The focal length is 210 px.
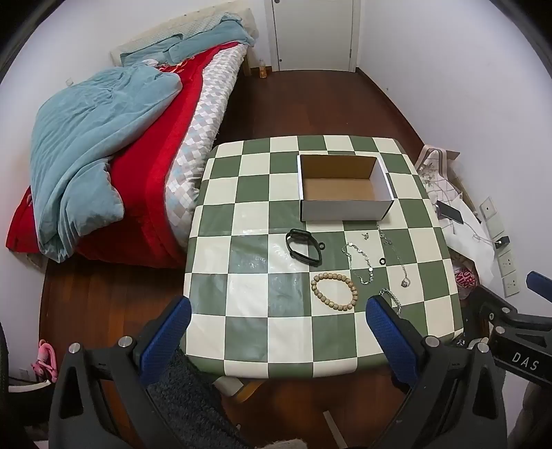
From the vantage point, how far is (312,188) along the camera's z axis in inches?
18.28

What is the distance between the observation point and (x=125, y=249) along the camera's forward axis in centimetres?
58.9

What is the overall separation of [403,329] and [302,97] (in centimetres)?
185.4

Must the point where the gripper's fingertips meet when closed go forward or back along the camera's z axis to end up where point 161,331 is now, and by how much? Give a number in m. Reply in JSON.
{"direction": "back", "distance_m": 0.057}

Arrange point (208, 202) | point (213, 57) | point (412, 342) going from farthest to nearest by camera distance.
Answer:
point (213, 57), point (208, 202), point (412, 342)

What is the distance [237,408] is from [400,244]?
78.9cm

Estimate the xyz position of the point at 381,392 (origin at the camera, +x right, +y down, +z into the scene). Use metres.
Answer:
(0.404, 0.615, 0.578)

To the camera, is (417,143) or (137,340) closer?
(137,340)

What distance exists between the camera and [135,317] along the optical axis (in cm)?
77.4

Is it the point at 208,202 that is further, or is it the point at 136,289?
the point at 136,289

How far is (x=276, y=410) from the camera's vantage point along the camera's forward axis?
0.586 m

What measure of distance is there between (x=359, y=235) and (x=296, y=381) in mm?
594

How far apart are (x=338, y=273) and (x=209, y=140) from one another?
57.4 centimetres

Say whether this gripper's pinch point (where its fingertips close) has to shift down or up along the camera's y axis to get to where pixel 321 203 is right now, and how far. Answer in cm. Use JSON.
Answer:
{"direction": "up", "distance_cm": 8.9}

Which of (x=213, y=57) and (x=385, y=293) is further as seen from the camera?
(x=213, y=57)

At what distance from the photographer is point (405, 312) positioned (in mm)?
326

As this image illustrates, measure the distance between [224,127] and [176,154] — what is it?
98.6 centimetres

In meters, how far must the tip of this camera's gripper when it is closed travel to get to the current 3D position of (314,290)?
0.249

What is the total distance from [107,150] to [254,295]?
62.0 cm

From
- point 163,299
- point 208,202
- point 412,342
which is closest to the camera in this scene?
point 412,342

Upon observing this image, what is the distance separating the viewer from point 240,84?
172.7 centimetres

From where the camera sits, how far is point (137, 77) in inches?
23.28

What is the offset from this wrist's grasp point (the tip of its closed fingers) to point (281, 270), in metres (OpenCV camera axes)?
(0.007, 0.033, 0.255)

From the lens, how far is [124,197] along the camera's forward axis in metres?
0.447

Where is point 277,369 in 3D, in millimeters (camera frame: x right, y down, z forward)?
(-1, 227, 304)

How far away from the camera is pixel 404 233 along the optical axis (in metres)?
0.399

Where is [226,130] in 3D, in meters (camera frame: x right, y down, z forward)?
(-0.359, -0.723, 1.324)
